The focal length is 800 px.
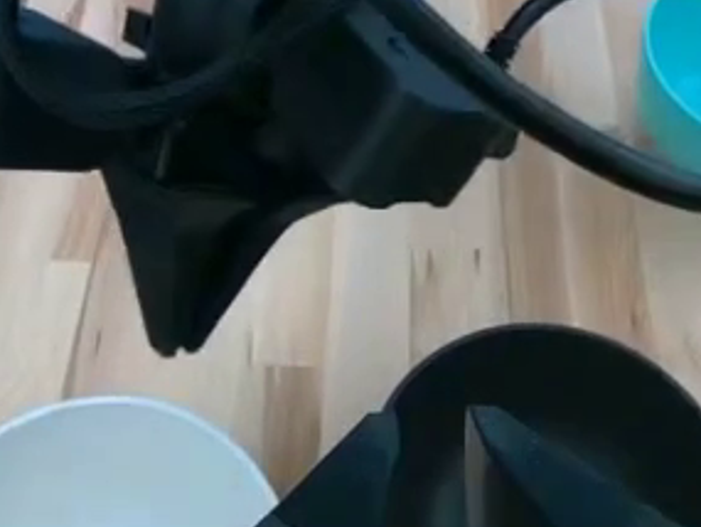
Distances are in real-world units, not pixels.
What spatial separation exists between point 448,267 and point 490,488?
1.180ft

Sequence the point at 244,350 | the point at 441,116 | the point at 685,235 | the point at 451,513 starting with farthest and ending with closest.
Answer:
the point at 685,235 > the point at 244,350 > the point at 451,513 > the point at 441,116

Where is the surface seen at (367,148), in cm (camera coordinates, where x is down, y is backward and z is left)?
(-2.8, -19.7, -0.4)

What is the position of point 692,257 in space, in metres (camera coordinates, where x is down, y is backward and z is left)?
(-0.003, -0.454, -0.195)

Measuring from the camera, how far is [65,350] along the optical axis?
41.3cm

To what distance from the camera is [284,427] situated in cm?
39.4

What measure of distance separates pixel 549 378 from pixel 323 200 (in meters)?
0.157

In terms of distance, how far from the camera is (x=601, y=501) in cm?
7.4

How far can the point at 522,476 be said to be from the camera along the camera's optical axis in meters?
0.081

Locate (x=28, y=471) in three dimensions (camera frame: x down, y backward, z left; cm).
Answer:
(8.6, -32.4, 13.3)

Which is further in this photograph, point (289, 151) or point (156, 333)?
point (156, 333)

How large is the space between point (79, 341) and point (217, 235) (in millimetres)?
196

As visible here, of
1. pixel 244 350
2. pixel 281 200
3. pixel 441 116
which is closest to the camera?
pixel 441 116

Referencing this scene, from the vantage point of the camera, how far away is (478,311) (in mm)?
432

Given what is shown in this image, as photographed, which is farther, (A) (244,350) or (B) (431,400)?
(A) (244,350)

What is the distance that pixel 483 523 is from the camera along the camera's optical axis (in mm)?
92

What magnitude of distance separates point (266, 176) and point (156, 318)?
6.1 cm

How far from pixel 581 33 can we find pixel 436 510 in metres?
0.352

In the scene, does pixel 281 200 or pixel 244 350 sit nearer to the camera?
pixel 281 200

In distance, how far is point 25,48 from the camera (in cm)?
17.0

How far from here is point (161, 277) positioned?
0.251 metres

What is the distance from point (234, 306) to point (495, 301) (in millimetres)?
142

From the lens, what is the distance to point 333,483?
0.080 metres
